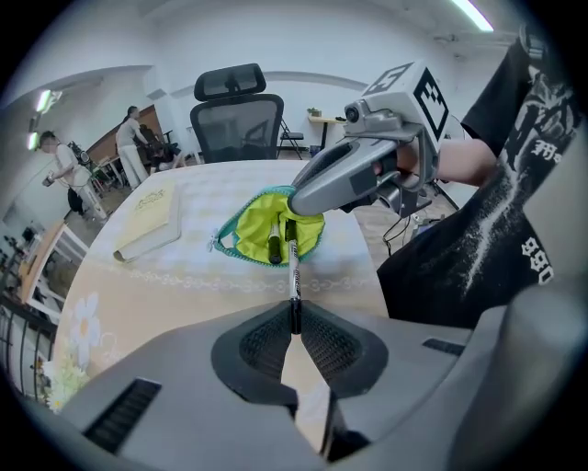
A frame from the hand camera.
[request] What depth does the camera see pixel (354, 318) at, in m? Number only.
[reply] 0.069
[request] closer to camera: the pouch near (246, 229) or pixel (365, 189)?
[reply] pixel (365, 189)
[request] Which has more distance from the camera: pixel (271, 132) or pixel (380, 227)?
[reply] pixel (380, 227)
